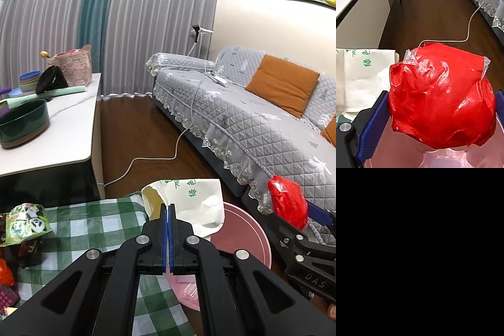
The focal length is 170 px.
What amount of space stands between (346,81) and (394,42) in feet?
2.52

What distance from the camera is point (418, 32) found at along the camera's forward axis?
97.7 centimetres

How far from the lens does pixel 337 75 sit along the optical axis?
0.20 m

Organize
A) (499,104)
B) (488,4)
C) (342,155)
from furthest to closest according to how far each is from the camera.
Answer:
(488,4)
(499,104)
(342,155)

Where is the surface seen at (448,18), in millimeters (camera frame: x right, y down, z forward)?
(184, -422, 1030)

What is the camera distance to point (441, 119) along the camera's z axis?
100 millimetres

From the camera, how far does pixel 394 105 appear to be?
0.11 metres

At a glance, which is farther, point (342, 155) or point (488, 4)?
point (488, 4)

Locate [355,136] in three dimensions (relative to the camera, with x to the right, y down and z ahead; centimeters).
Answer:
(-3.3, 2.7, 7.9)

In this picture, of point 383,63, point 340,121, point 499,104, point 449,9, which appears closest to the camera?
point 499,104

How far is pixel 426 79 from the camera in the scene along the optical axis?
0.11 m

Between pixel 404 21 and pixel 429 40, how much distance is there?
0.31 metres

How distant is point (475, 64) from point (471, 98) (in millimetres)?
26

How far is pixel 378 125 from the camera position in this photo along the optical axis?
0.10 metres

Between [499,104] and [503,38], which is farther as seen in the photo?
[503,38]

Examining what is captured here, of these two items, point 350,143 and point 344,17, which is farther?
point 344,17

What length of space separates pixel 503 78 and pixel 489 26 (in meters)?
0.41

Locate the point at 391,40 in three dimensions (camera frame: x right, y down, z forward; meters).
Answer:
(-0.174, -0.250, 0.962)

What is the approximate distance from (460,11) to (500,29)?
0.50m

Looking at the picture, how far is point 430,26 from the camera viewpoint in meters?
1.00

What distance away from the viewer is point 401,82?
4.36 inches

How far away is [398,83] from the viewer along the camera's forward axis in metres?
0.11

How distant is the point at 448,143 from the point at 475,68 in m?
0.05
